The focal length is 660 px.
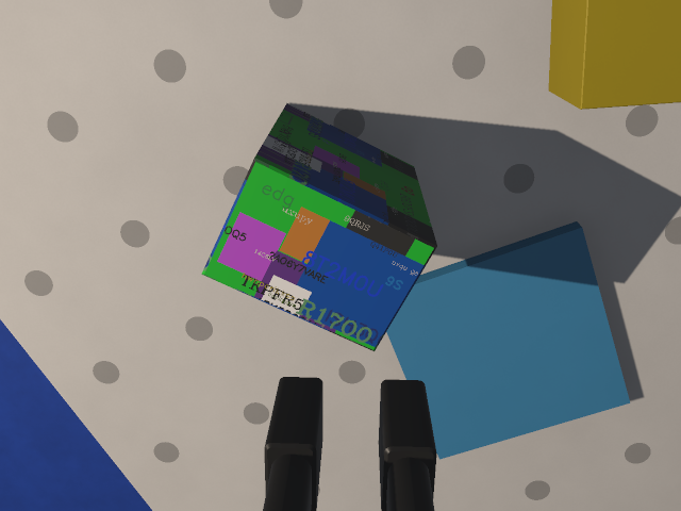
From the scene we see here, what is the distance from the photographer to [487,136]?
0.280 m

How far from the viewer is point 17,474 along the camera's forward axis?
4.188 feet

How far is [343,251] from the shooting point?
0.200 m

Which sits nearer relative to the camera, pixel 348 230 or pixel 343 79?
pixel 348 230

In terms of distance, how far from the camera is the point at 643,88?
0.749 ft

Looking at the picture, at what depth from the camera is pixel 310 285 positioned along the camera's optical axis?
204mm

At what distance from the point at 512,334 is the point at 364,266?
0.432 feet

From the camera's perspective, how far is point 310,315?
208 mm

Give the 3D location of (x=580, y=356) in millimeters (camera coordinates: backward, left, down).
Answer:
(-310, -112, 47)

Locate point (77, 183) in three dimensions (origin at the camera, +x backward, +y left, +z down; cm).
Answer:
(-29.2, 11.6, -3.2)

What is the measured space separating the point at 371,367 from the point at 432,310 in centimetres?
4.6

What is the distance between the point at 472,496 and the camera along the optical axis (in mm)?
353

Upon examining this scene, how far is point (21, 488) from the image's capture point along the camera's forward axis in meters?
1.289

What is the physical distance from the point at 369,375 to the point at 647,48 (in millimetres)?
187

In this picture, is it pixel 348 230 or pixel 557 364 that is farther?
pixel 557 364

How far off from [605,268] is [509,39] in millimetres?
113

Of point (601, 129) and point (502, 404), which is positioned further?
point (502, 404)
